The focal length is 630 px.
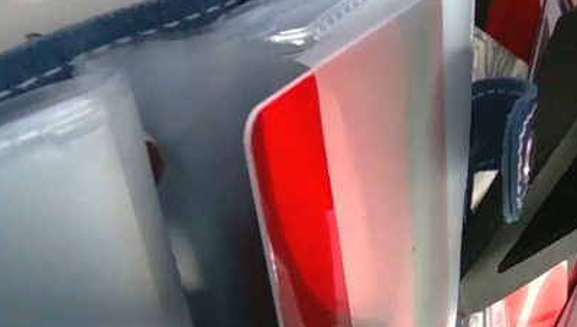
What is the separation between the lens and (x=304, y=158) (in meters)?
0.074

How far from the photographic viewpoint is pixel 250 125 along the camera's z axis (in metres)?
0.066

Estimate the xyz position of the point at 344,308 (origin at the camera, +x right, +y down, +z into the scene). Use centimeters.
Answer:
(0.8, 2.0, 8.7)

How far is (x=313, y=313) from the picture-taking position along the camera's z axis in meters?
0.082

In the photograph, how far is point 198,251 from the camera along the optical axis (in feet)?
0.250

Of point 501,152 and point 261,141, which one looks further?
point 501,152

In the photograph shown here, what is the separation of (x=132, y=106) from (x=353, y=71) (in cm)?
2.8

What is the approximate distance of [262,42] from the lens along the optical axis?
0.072m

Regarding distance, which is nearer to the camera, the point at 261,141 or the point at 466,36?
the point at 261,141

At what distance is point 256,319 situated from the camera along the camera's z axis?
3.35 inches

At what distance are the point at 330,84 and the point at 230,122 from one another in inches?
0.50

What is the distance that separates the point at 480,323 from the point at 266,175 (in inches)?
4.99

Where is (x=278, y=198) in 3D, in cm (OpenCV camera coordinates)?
(-0.1, 0.4, 7.2)

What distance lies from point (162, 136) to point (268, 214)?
0.014 m

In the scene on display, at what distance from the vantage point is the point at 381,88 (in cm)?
8.5

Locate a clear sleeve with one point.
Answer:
[411, 41]

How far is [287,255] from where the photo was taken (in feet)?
0.248

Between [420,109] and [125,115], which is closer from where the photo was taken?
[125,115]
